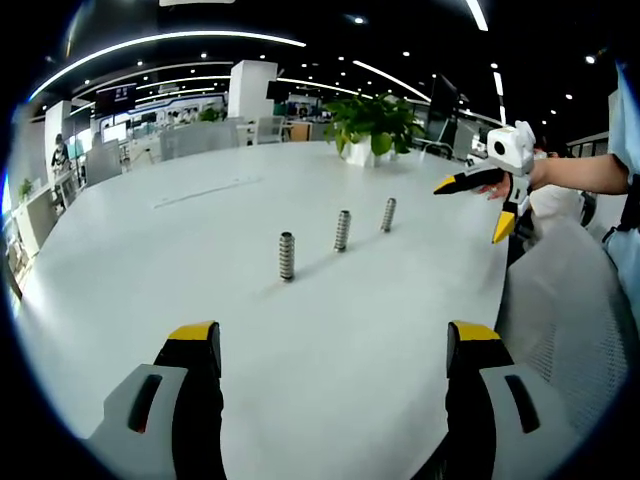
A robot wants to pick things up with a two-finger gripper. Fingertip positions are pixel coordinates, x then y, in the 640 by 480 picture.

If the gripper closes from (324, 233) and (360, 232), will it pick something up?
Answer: Yes

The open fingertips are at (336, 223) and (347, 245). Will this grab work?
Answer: Yes

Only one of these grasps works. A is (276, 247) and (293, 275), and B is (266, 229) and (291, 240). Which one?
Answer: A

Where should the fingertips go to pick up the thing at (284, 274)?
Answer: [[274, 257], [300, 261]]

